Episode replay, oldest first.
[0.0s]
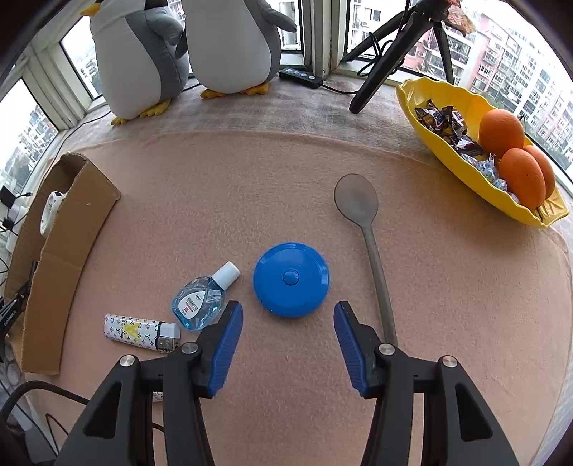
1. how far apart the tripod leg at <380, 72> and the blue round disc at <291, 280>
Approximately 9.4 inches.
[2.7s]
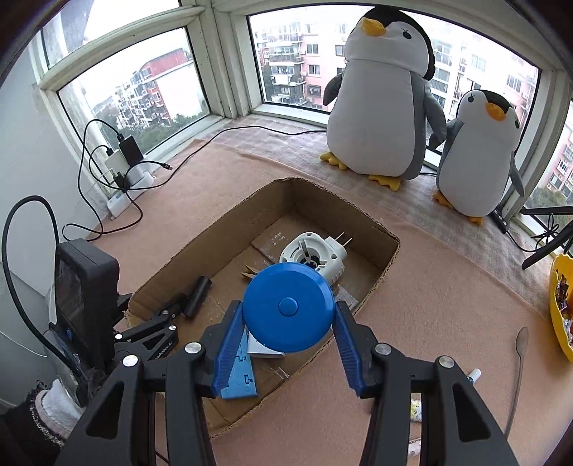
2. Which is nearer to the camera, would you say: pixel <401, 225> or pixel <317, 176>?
Pixel <401, 225>.
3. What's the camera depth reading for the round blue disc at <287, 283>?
Approximately 4.4 inches.
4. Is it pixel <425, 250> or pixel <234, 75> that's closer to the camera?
Pixel <425, 250>.
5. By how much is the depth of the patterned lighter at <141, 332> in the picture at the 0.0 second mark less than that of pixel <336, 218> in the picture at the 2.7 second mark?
4.9 inches.
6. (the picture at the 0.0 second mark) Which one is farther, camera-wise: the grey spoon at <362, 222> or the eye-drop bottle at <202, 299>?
The grey spoon.
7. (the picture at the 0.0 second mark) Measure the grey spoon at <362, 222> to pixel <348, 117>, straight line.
Approximately 5.7 inches.
